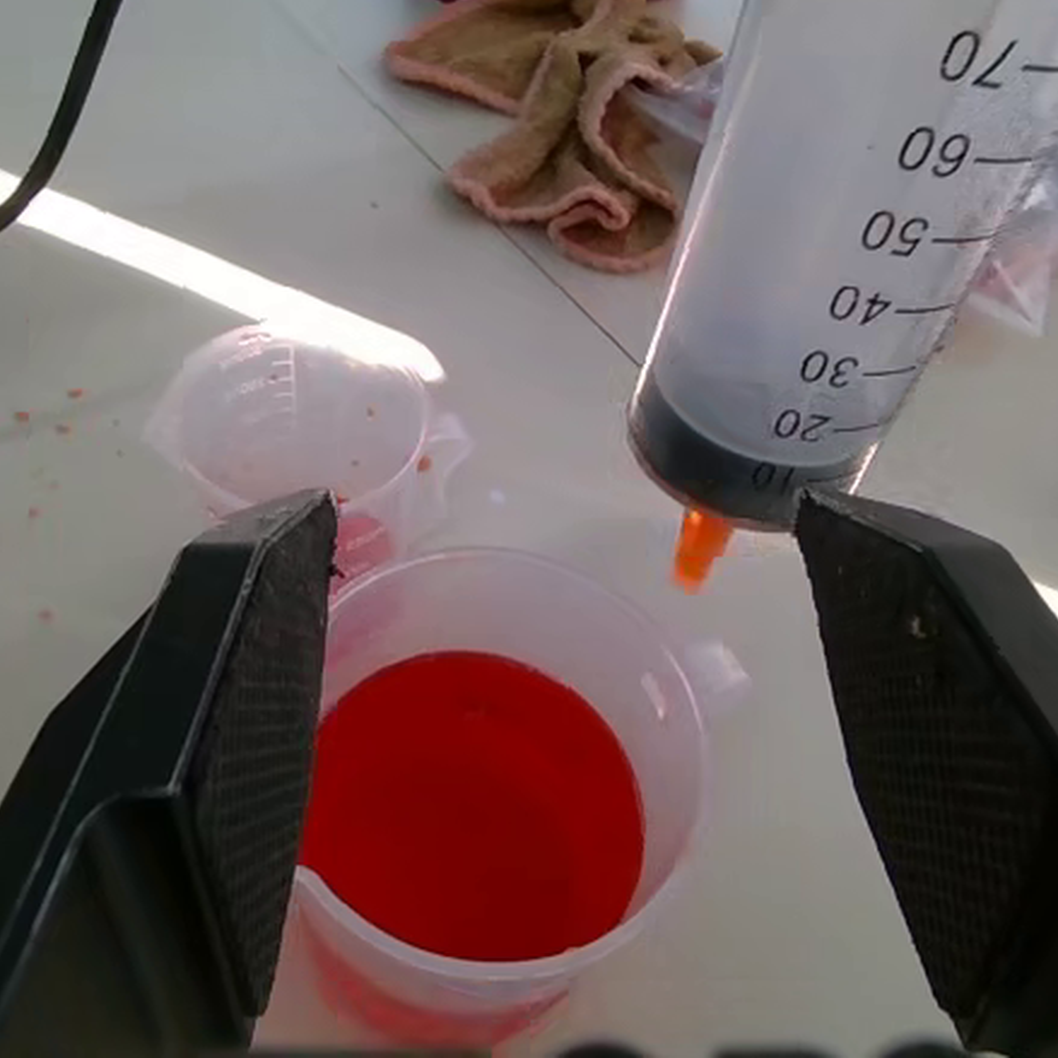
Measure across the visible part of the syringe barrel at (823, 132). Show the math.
Actual size ≈ 4.0 cm
Opposite edges: (726, 74), (991, 232)
Size in pixels = √((991 − 726)² + (232 − 74)²) = 309 px
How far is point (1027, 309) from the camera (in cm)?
44.1
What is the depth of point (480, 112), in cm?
56.2
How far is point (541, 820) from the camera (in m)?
0.238
